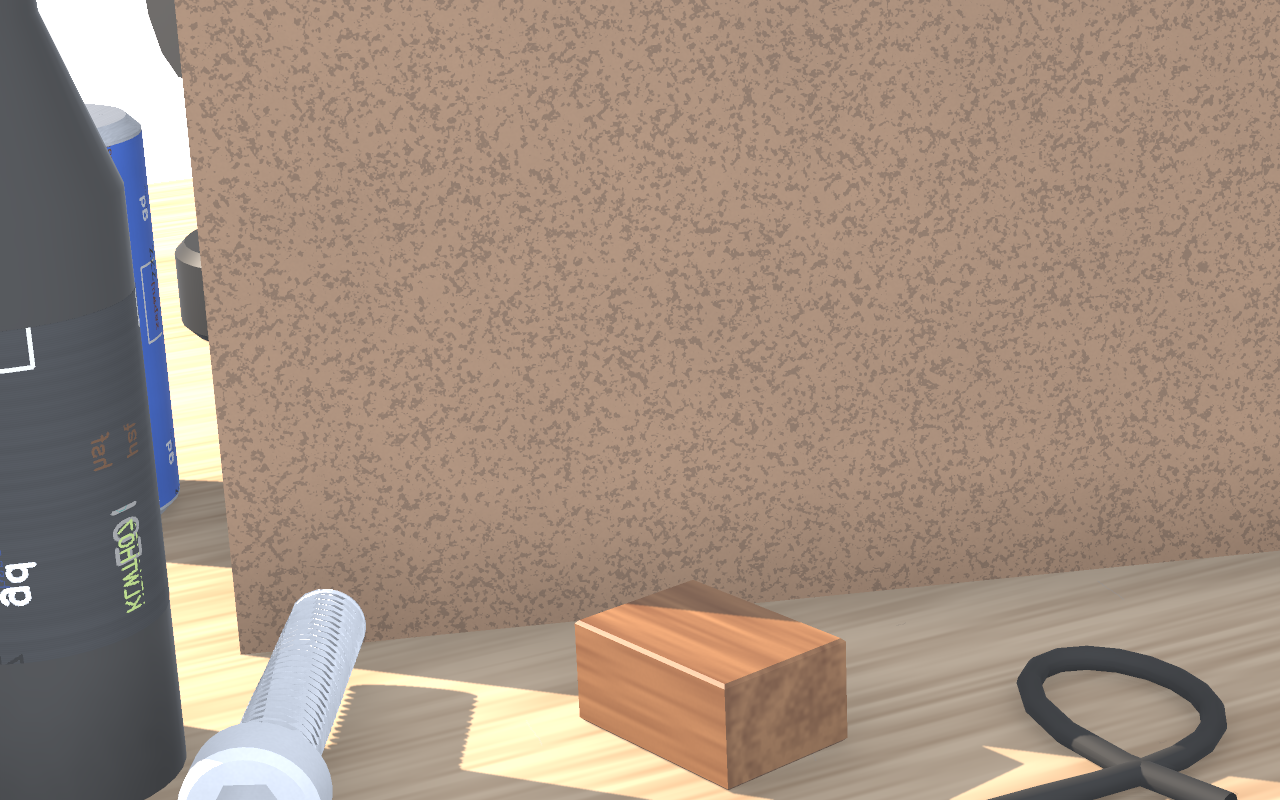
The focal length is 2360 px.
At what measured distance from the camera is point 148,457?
1.743ft

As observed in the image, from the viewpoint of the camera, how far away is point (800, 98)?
59.8 centimetres

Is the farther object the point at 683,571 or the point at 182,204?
the point at 182,204

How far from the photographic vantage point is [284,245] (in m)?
0.588

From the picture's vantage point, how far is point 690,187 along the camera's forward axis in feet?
1.968

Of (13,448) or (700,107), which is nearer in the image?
(13,448)

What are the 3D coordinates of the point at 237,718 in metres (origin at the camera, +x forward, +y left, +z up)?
(0.580, 0.099, -0.078)

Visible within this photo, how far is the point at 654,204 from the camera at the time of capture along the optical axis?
600 mm

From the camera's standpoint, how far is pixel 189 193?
1176mm

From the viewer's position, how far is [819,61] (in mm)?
596

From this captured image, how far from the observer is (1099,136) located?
24.13 inches

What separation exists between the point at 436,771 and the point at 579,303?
129mm

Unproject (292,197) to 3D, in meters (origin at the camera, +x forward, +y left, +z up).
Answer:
(0.585, 0.086, 0.050)

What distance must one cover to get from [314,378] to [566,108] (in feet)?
0.307

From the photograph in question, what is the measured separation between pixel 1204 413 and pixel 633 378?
15.8 centimetres

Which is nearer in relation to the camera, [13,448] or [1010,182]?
[13,448]

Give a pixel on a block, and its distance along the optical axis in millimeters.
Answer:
(712, 682), 526 millimeters

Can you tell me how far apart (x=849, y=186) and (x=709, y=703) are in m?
0.150
